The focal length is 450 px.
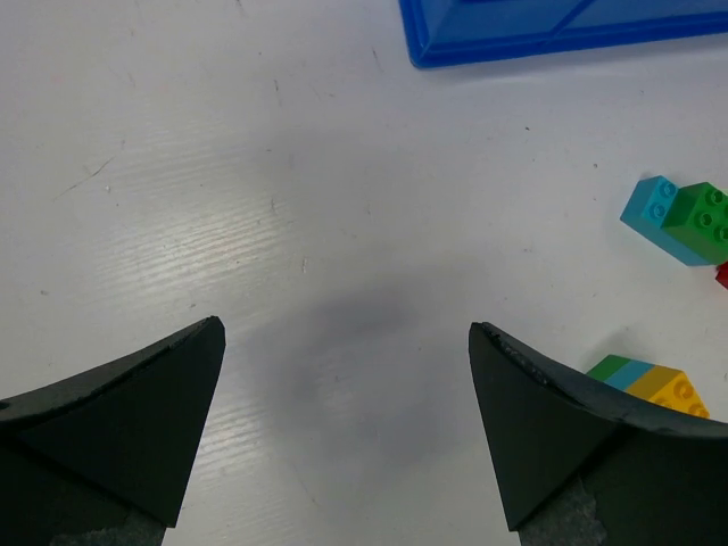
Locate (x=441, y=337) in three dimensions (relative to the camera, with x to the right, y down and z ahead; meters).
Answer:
(0.050, 0.038, 0.278)

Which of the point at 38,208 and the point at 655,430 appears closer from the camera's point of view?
the point at 655,430

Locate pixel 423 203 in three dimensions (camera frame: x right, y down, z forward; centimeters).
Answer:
(3.8, -4.5, 27.6)

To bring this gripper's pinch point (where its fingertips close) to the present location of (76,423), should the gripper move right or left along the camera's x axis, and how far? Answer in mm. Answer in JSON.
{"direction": "left", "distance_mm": 43}

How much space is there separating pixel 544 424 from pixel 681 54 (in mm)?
343

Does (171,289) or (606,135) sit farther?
(606,135)

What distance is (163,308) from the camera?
25.0cm

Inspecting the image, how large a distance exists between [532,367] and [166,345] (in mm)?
91

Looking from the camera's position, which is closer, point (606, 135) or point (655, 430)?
point (655, 430)

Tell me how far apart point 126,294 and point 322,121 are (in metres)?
0.15

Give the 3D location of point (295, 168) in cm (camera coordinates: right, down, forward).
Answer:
(-4.0, -6.3, 26.3)

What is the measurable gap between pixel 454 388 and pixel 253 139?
194mm

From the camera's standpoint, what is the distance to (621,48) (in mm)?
301

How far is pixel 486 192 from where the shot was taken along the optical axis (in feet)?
0.93

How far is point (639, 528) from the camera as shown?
6.3 cm

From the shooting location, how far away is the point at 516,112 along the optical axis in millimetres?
287

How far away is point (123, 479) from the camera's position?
9.0cm

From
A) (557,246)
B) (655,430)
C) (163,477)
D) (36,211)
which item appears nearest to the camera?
(655,430)

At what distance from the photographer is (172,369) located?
0.11m

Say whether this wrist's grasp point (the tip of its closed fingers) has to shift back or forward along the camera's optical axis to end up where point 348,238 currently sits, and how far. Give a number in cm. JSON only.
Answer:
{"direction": "forward", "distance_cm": 11.9}

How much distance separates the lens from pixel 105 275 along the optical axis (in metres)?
0.24

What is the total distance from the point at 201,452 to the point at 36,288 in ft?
0.42

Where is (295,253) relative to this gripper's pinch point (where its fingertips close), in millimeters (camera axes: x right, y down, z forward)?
(-34, -31, 113)

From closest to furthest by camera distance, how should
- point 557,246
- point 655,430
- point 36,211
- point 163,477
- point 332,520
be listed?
point 655,430
point 163,477
point 36,211
point 332,520
point 557,246

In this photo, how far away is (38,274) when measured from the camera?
239 millimetres

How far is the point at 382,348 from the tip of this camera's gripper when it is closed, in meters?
0.13

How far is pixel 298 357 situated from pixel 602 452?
0.685ft
